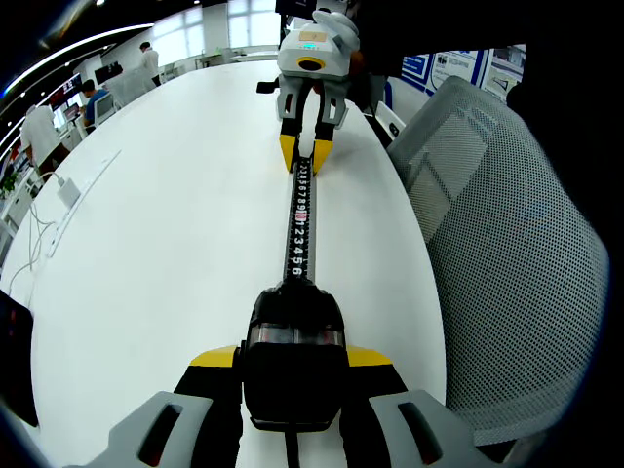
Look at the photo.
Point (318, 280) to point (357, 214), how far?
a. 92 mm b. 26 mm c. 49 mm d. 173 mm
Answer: a. 92 mm
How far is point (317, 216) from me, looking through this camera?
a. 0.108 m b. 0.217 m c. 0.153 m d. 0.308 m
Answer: b. 0.217 m
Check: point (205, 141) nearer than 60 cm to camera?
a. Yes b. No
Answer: a. Yes
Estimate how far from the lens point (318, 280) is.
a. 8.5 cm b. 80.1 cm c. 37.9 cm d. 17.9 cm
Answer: d. 17.9 cm
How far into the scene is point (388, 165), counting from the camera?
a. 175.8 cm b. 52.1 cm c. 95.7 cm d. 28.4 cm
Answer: d. 28.4 cm
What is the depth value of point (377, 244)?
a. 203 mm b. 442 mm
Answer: a. 203 mm
